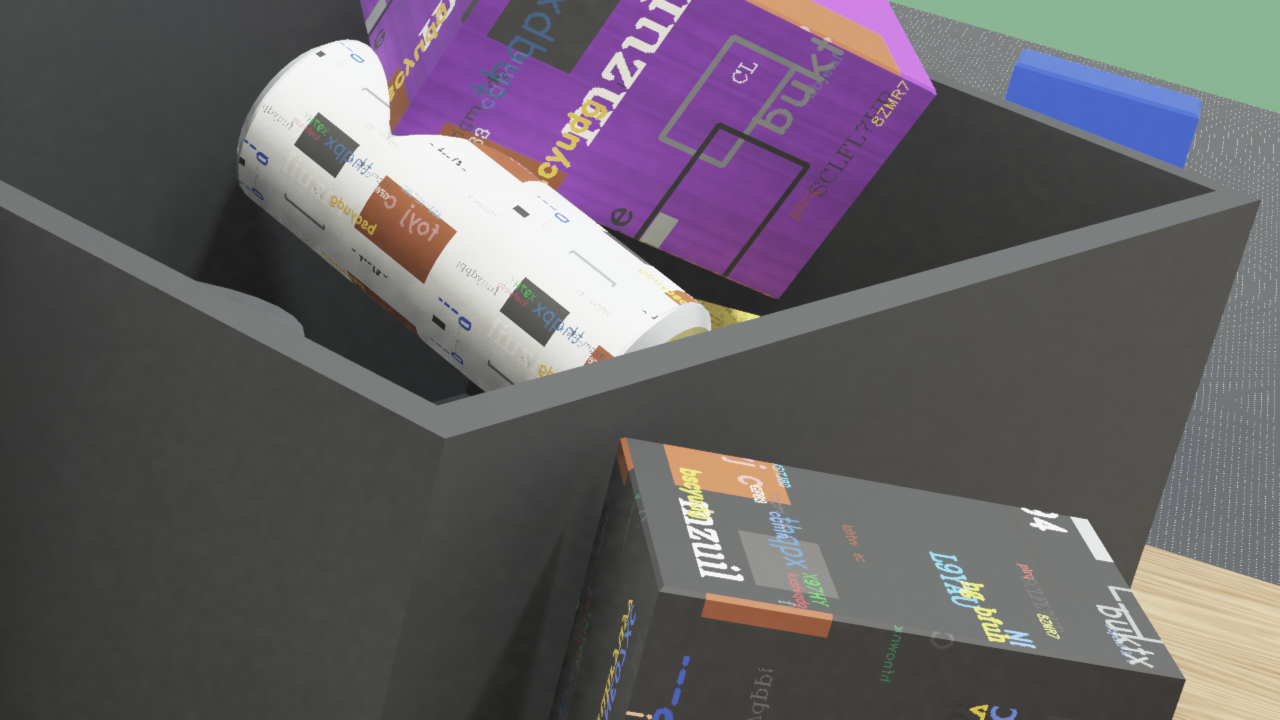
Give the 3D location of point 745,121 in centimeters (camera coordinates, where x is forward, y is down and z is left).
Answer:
(71.1, -6.4, -2.9)

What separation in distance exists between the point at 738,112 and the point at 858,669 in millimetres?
286

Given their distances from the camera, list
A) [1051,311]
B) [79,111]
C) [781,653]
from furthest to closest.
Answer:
[79,111] > [1051,311] > [781,653]

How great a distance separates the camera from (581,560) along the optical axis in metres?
0.515

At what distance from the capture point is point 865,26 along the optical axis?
2.380 ft

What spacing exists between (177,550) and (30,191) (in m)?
0.243

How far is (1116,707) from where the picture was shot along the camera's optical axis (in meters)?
0.458

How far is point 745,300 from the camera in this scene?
0.860 metres

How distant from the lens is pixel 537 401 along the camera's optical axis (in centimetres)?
48.4

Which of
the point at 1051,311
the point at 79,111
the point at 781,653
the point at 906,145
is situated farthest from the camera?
the point at 906,145

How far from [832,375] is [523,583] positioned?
0.106m

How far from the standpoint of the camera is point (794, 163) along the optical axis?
2.372ft

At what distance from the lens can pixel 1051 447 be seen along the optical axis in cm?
70.4

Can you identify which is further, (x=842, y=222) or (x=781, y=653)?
(x=842, y=222)

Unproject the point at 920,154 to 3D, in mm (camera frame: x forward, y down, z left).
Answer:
(815, -64, -87)

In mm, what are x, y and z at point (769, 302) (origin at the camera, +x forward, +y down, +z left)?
(855, -19, -42)

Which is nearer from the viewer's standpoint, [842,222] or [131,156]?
[131,156]

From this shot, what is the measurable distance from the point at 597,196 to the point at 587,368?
21.6 centimetres

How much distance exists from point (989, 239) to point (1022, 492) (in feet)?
0.422

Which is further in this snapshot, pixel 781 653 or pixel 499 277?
pixel 499 277

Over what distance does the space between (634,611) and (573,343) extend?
21.2 centimetres

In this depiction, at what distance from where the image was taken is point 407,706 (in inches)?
19.00

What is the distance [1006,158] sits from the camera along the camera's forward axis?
0.798 m
